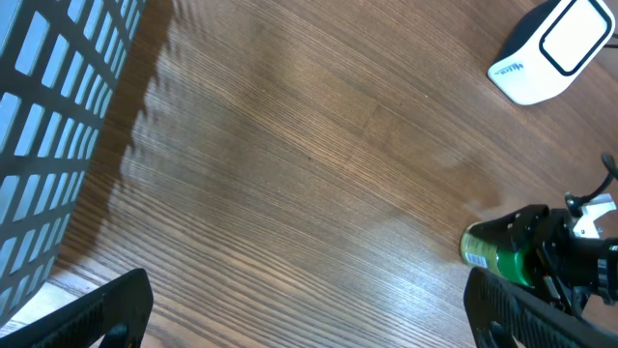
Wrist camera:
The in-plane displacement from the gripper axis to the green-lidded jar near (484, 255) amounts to 21.3 cm to the right and 18.3 cm down.
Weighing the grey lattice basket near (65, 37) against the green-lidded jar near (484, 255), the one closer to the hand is the grey lattice basket.
